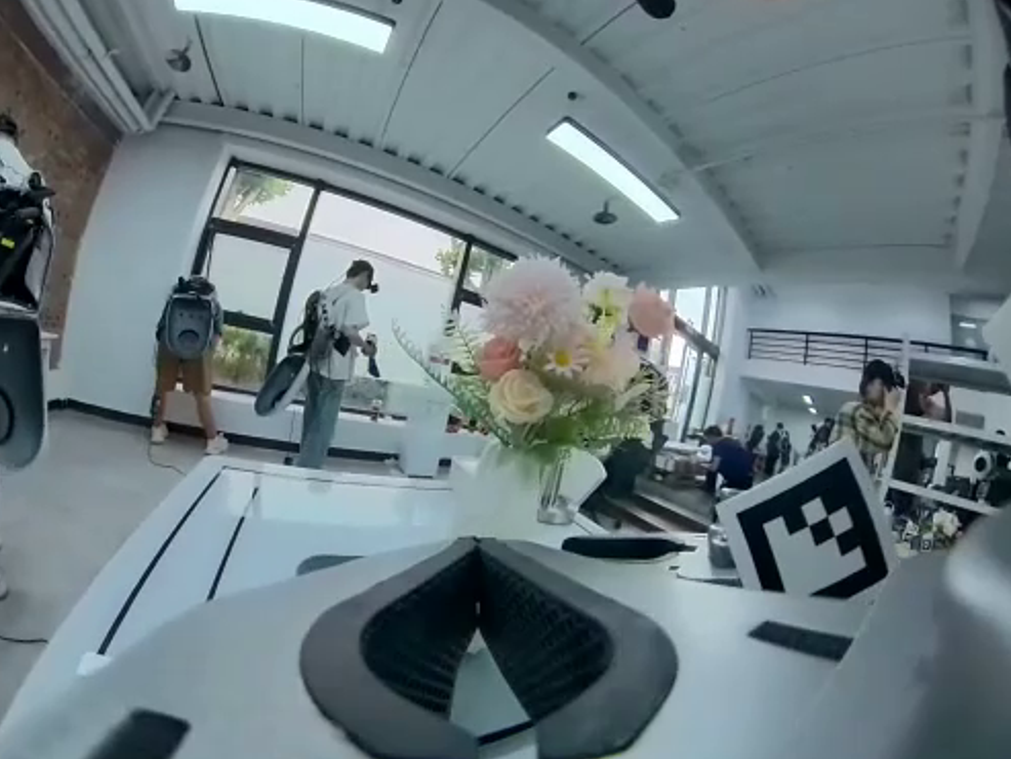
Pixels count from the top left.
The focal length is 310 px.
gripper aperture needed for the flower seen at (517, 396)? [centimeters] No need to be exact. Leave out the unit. 4
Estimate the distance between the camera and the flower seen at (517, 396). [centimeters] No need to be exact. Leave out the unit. 21
